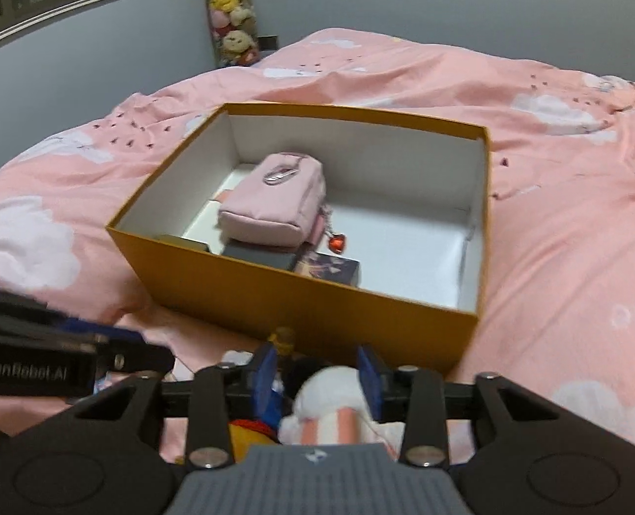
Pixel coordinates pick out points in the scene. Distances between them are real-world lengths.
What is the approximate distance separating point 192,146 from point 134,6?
1.41 metres

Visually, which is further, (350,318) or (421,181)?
(421,181)

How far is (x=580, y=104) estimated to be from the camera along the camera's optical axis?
1.689 ft

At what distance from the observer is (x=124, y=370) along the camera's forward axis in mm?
142

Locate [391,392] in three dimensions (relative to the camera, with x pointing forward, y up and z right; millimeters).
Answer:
(91, -36, 20)

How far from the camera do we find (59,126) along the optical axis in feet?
3.44

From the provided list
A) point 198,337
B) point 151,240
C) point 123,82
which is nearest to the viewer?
point 151,240

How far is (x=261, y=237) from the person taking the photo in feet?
1.07

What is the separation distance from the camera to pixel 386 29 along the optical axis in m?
1.47

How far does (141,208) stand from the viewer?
295 millimetres

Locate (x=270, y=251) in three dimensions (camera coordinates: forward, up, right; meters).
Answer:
(0.332, 0.005, -0.042)

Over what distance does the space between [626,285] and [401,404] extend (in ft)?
0.58

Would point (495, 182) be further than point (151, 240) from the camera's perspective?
Yes

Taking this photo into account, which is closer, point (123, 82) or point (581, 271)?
point (581, 271)

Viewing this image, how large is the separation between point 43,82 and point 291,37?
1.21 metres

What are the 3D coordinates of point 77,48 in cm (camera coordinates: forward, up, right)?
(99.1, 79.3, -90.0)

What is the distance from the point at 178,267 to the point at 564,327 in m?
0.26

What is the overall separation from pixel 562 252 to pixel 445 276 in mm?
126

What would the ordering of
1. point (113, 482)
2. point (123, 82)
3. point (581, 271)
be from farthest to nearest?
1. point (123, 82)
2. point (581, 271)
3. point (113, 482)

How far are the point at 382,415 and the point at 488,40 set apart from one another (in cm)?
176.8

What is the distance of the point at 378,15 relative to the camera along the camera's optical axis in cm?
143.3

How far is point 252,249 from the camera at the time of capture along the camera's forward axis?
33.6cm

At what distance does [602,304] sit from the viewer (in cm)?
16.3
